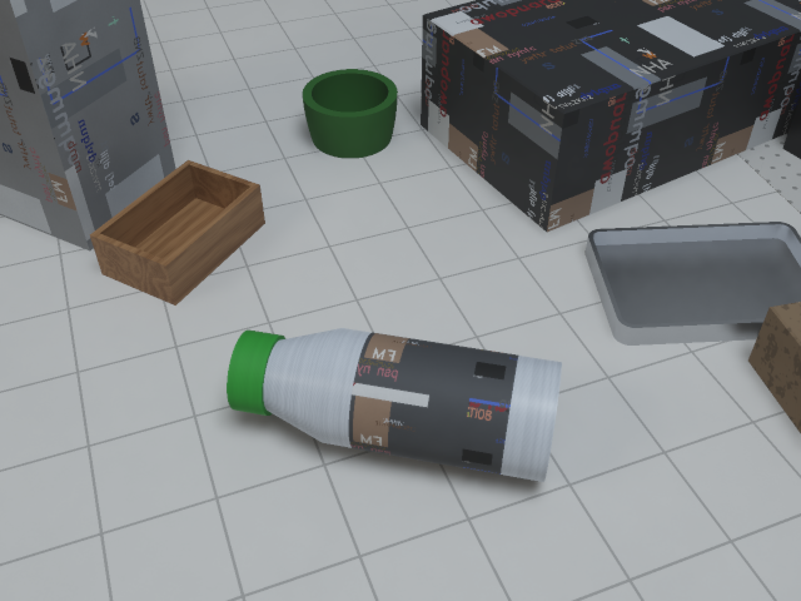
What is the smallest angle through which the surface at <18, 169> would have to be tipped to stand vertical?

0°

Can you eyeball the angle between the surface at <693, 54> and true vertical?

90°

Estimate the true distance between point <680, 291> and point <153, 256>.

0.23 m

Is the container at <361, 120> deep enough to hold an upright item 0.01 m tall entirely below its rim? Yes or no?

Yes

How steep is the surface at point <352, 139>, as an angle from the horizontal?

83°

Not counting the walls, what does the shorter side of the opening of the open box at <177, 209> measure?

0.04 m

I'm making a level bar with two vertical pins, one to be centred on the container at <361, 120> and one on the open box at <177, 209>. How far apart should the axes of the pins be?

0.12 m

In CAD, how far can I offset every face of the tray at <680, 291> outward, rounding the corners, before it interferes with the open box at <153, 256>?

0.15 m

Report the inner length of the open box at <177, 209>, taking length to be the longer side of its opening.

0.06 m

